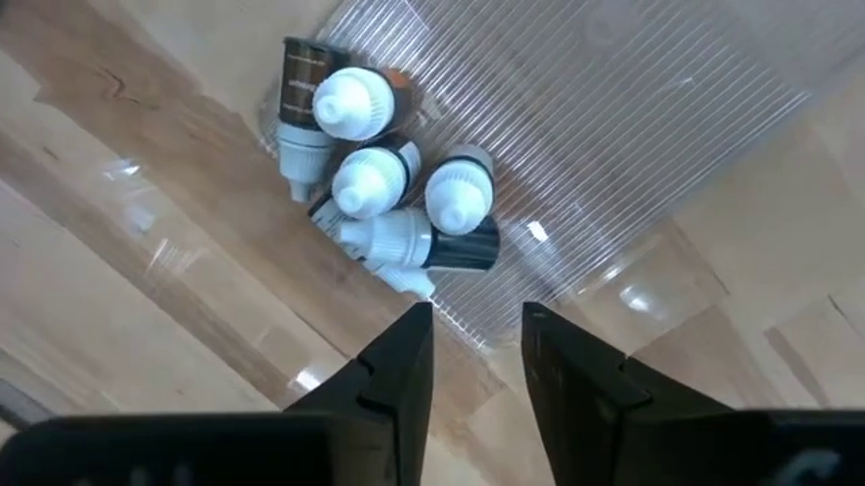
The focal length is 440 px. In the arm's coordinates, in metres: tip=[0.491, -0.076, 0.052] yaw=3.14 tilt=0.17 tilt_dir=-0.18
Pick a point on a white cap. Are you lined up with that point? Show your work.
White cap: at (353, 99)
Where the gripper would land: (488, 267)
Error right in the image ≈ -0.033 m
Error up in the image ≈ 0.052 m
Image right, in the arm's axes = (cos(yaw), sin(yaw)) = (cos(3.14), sin(3.14)) = (-1.000, 0.002)
Image up, in the arm's axes = (-sin(yaw), cos(yaw)) = (-0.002, -1.000)
Move = error right × image right + error up × image up = -0.033 × (-1.000, 0.002) + 0.052 × (-0.002, -1.000) = (0.033, -0.052) m
Target = tip + move = (0.491, -0.076) + (0.033, -0.052) = (0.524, -0.128) m
Distance to move = √(0.033² + (-0.052)²) = 0.062 m
Lined up (within 0.02 m)? 0.062 ≥ 0.02, so no
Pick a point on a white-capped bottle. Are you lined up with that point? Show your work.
White-capped bottle: at (395, 238)
Where the gripper would land: (488, 267)
Error right in the image ≈ -0.026 m
Error up in the image ≈ 0.013 m
Image right, in the arm's axes = (cos(yaw), sin(yaw)) = (cos(3.14), sin(3.14)) = (-1.000, 0.002)
Image up, in the arm's axes = (-sin(yaw), cos(yaw)) = (-0.002, -1.000)
Move = error right × image right + error up × image up = -0.026 × (-1.000, 0.002) + 0.013 × (-0.002, -1.000) = (0.026, -0.013) m
Target = tip + move = (0.491, -0.076) + (0.026, -0.013) = (0.517, -0.089) m
Distance to move = √(0.026² + (-0.013)²) = 0.029 m
Lined up (within 0.02 m)? 0.029 ≥ 0.02, so no
